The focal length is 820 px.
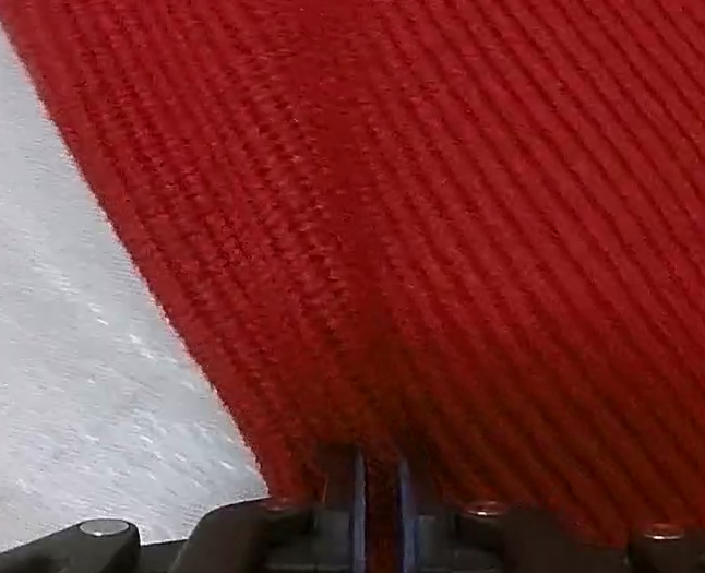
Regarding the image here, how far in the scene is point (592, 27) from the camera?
0.166 m

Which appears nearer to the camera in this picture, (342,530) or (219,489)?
(342,530)

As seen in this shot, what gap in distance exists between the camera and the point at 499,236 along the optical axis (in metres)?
0.163

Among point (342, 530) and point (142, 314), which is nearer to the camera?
point (342, 530)

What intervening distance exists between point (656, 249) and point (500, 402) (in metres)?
0.046

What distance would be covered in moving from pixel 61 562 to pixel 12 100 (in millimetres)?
173

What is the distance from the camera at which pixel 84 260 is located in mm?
213

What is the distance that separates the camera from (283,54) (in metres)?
0.172

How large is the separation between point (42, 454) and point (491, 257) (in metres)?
0.132

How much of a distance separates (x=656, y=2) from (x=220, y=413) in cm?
14.4

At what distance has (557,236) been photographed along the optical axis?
163mm

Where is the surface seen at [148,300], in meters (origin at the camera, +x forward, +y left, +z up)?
(0.210, 0.053, -0.004)

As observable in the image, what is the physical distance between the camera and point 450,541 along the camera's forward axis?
4.12 inches

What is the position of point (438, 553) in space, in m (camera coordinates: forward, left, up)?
(0.102, -0.011, -0.035)

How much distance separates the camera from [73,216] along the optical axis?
0.215m

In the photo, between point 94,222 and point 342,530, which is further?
point 94,222

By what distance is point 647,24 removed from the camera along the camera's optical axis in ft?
0.543

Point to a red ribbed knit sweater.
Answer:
[570, 34]
